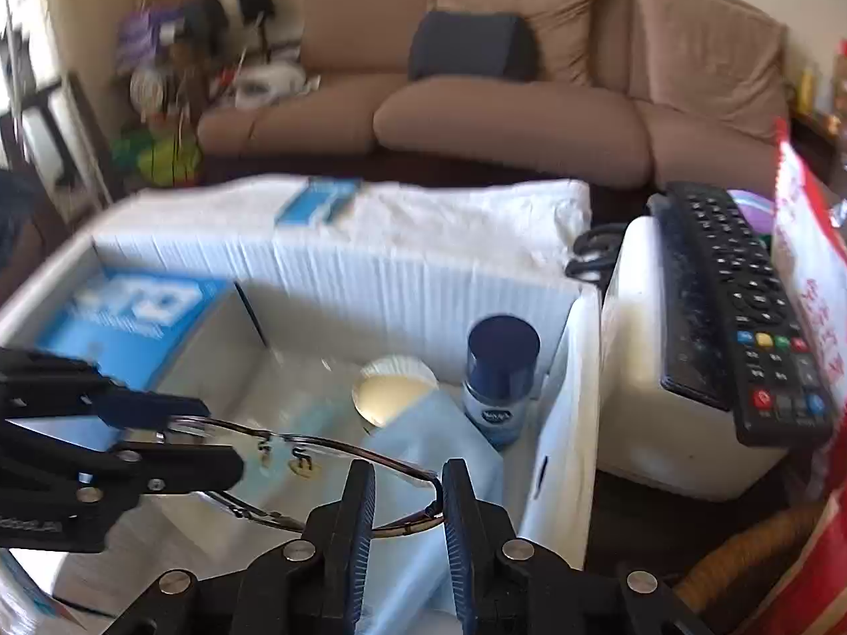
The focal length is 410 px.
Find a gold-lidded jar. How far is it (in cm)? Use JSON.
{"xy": [391, 397], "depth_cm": 22.8}
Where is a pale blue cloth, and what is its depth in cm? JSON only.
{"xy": [441, 444], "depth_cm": 21.4}
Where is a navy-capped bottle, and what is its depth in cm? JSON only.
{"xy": [501, 370], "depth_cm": 17.8}
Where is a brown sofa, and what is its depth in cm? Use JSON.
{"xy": [508, 117], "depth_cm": 75.1}
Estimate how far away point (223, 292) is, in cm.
24.7
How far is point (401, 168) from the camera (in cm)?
89.3
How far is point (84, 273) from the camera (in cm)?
27.3
